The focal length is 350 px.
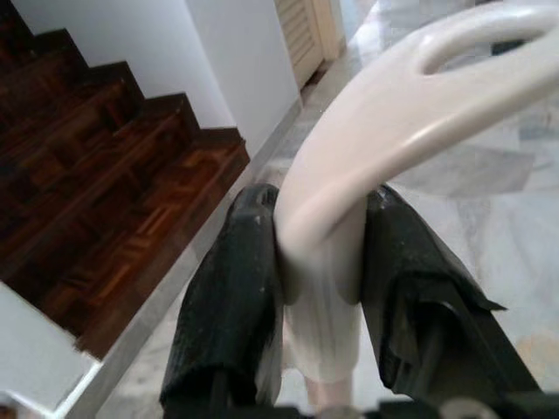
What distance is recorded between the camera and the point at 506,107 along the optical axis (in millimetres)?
75

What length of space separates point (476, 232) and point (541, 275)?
17.8 cm

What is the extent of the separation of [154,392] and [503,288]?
35.93 inches

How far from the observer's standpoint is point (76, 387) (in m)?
0.89

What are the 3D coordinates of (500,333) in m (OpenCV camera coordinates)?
(0.055, 0.032, 0.087)

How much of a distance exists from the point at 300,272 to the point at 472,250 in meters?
1.00

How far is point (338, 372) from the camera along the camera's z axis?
0.11 metres

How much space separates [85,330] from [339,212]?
1032 mm

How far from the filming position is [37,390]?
2.696 feet

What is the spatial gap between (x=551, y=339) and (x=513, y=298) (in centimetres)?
10.2

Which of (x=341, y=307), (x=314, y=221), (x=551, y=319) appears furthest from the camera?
(x=551, y=319)

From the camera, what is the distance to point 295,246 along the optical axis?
67mm

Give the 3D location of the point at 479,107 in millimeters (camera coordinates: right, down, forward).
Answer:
(43, -21, 75)

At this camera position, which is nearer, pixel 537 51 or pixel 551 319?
pixel 537 51

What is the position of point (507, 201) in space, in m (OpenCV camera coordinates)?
(0.658, -0.008, 1.014)

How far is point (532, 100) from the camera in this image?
0.07m

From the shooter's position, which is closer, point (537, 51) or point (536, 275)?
point (537, 51)

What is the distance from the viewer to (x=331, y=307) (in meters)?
0.08

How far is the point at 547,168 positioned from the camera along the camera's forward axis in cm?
106.4

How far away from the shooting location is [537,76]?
6.7cm

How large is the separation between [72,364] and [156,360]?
20.8cm

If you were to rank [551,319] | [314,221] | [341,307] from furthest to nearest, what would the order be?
[551,319]
[341,307]
[314,221]
